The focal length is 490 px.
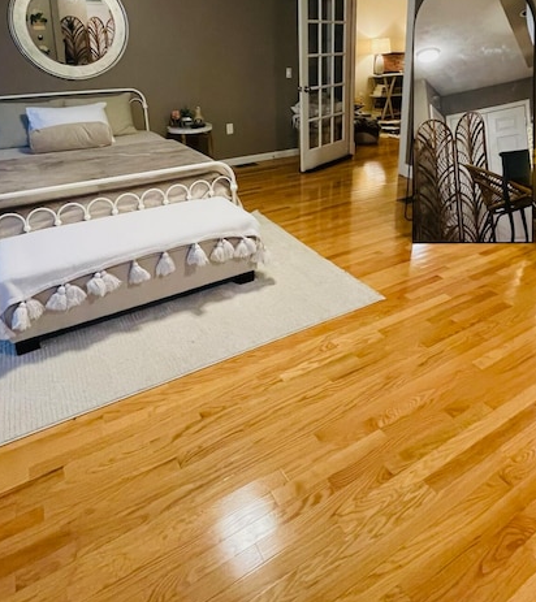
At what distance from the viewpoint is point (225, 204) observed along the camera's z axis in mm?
2938

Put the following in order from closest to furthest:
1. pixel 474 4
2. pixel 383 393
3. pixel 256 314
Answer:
pixel 383 393 → pixel 256 314 → pixel 474 4

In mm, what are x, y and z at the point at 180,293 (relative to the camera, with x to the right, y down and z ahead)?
(-498, -53, 2798)

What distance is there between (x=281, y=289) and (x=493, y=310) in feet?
3.95

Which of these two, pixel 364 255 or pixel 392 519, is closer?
pixel 392 519

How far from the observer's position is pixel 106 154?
3.69m

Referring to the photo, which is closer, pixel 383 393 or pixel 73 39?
pixel 383 393

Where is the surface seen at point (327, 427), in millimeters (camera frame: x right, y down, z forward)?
(235, 488, 1942)

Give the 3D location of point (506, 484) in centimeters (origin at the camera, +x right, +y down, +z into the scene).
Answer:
(81, 62, 167)

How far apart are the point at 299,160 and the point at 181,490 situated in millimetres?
4458

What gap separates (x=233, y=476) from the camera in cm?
176

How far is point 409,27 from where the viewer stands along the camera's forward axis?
14.9ft

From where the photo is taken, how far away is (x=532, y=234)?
349 centimetres

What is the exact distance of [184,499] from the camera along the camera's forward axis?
1.68 m

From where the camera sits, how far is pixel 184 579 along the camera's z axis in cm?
146

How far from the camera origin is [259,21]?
5.27 meters

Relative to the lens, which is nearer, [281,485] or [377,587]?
[377,587]

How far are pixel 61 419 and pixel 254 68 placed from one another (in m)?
4.70

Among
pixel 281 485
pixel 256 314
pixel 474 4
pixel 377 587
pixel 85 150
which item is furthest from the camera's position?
pixel 85 150

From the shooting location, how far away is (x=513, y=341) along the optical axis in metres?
2.39

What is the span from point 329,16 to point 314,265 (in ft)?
11.0

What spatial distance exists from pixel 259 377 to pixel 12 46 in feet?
12.9

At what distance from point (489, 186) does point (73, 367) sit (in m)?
2.94
